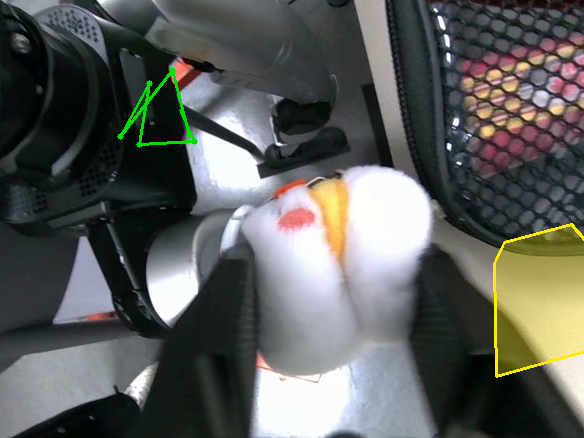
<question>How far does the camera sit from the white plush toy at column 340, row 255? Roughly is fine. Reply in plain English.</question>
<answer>The range from the camera to the white plush toy at column 340, row 255 is 8 centimeters.</answer>
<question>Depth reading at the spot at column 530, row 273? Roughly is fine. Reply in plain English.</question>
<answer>Along the camera's viewing axis, the spot at column 530, row 273 is 12 centimeters out.</answer>
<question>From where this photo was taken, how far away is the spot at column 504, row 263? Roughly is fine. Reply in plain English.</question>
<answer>Looking through the camera, the spot at column 504, row 263 is about 12 centimeters away.</answer>
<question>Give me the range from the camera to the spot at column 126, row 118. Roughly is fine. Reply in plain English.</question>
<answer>The range from the camera to the spot at column 126, row 118 is 20 centimeters.</answer>
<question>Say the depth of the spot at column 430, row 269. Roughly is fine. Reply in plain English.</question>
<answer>In camera coordinates, the spot at column 430, row 269 has a depth of 8 centimeters.</answer>
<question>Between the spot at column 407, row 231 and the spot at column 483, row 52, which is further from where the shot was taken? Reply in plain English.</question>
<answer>In this photo, of the spot at column 483, row 52 and the spot at column 407, row 231, the more distant one is the spot at column 483, row 52.</answer>
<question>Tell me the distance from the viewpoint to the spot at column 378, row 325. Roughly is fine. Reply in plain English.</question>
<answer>The spot at column 378, row 325 appears at a camera distance of 9 centimeters.</answer>
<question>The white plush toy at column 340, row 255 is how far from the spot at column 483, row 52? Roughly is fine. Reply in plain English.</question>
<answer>The spot at column 483, row 52 and the white plush toy at column 340, row 255 are 8 centimeters apart.</answer>
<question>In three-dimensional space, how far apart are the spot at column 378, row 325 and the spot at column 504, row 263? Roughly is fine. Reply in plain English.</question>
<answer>The actual distance between the spot at column 378, row 325 and the spot at column 504, row 263 is close to 6 centimeters.</answer>
